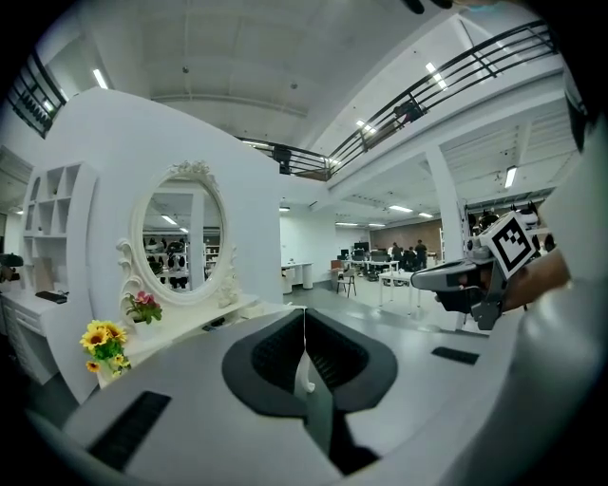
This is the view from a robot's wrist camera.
When pixel x=425, y=162 and pixel x=299, y=289 are compared by distance to the camera, the closer is pixel x=425, y=162.
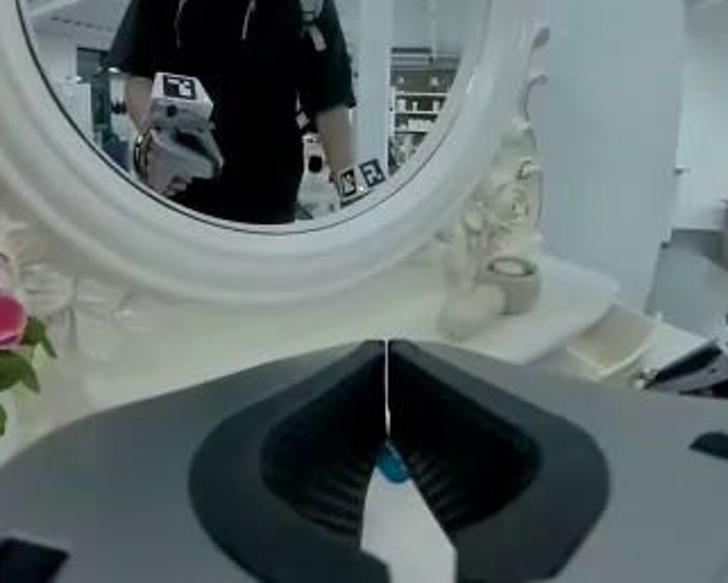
When pixel x=227, y=418 and pixel x=400, y=364 are compared by distance to the camera, the closer is pixel x=227, y=418.
